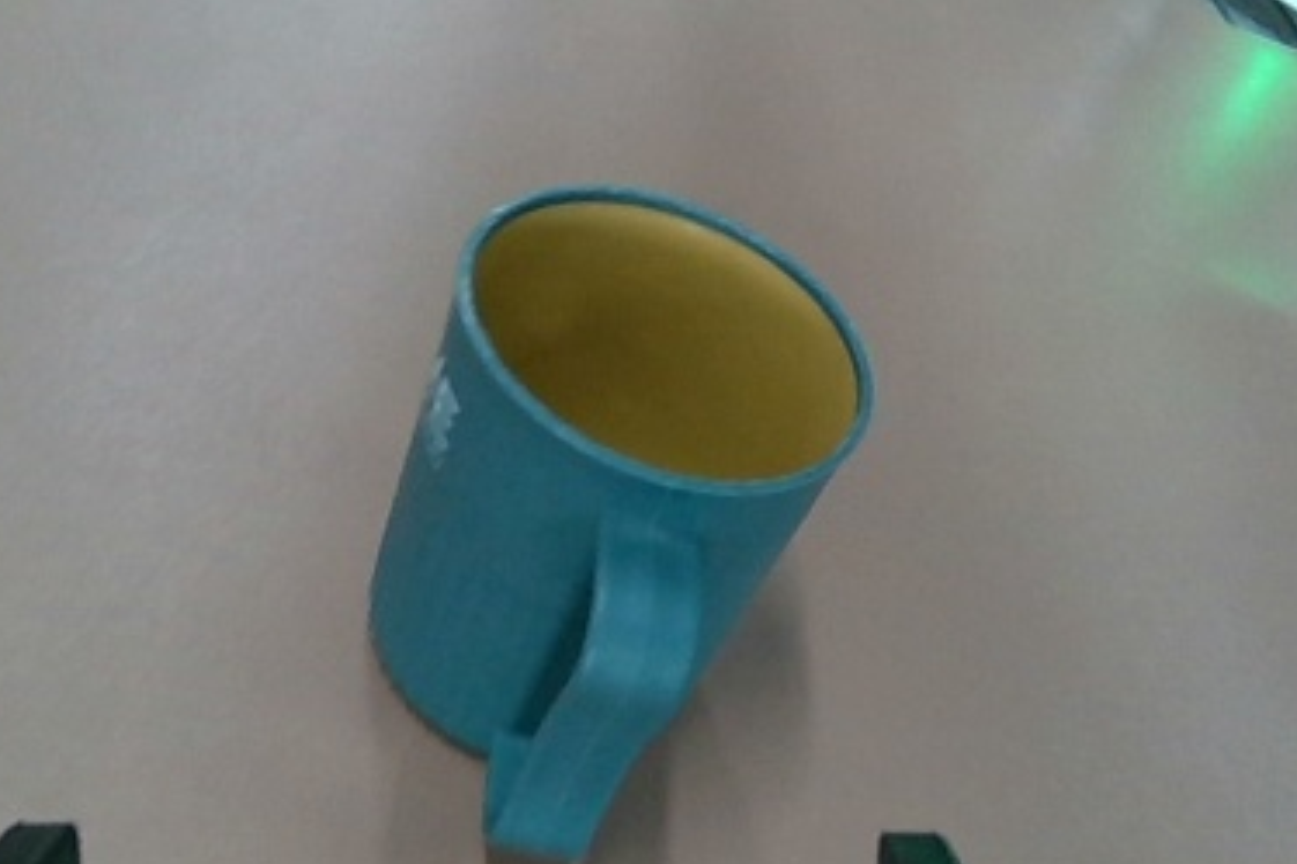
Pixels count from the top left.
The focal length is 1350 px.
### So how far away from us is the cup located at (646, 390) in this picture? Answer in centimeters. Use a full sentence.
The camera sees the cup located at (646, 390) at a depth of 29.2 centimeters.

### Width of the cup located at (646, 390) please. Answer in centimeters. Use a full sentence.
The span of the cup located at (646, 390) from edge to edge is 6.9 centimeters.

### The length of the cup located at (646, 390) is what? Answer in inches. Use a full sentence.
Based on the photo, the length of the cup located at (646, 390) is estimated at 4.6 inches.

